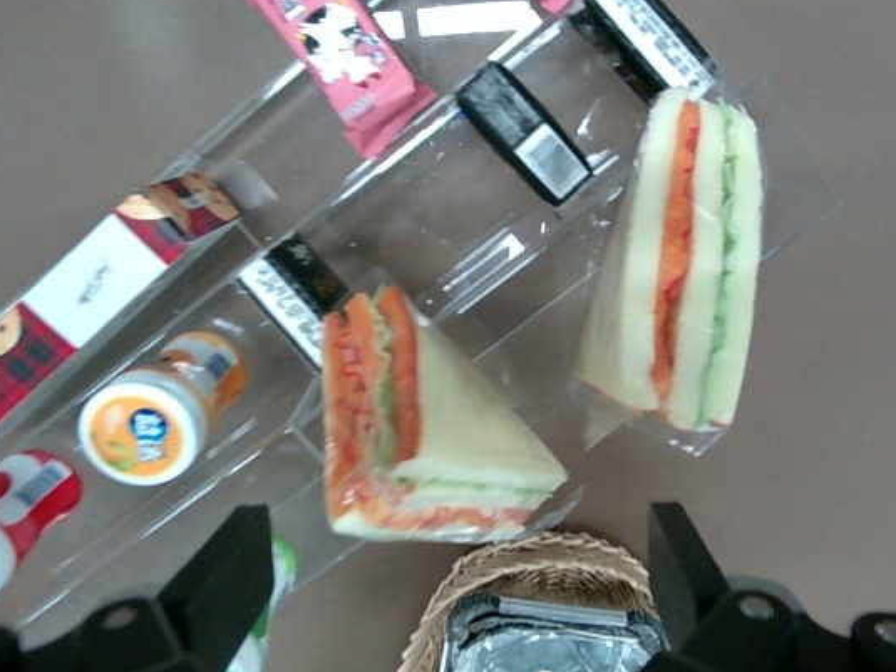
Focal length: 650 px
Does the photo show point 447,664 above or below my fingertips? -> below
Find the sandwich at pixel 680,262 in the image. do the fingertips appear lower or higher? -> lower
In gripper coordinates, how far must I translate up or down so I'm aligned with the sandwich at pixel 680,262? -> 5.1 cm up
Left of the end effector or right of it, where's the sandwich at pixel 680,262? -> right
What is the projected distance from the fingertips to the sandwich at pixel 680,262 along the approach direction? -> approximately 10.1 cm
